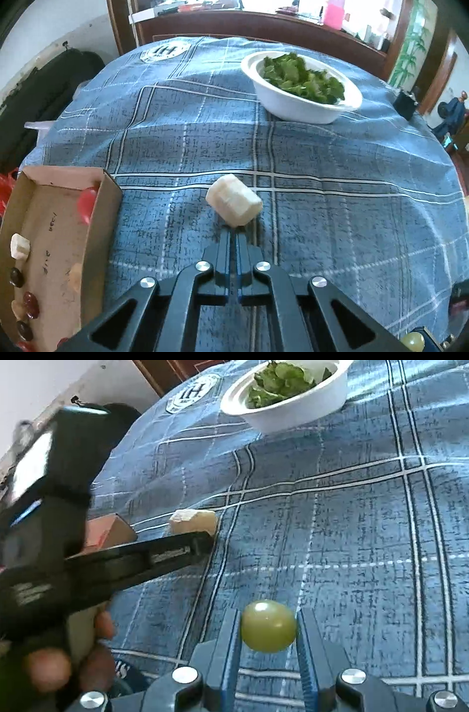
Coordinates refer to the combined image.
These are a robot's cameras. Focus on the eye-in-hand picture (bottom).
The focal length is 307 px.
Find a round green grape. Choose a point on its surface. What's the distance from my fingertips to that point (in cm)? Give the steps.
Where the fingertips would meet: pixel (268, 626), depth ≈ 12.9 cm
Round green grape: pixel (268, 625), depth ≈ 11.0 cm
Forward = object depth - fingertip depth = 11.0 - 12.9 = -1.9 cm
Right of the fingertips ≈ 0.0 cm
Down from the fingertips ≈ -0.6 cm
Straight-line distance = √(forward² + right² + down²) = √((-1.9)² + 0.0² + (-0.6)²) = 2.0 cm
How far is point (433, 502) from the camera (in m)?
0.173
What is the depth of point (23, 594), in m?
0.084
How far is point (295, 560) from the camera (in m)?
0.197
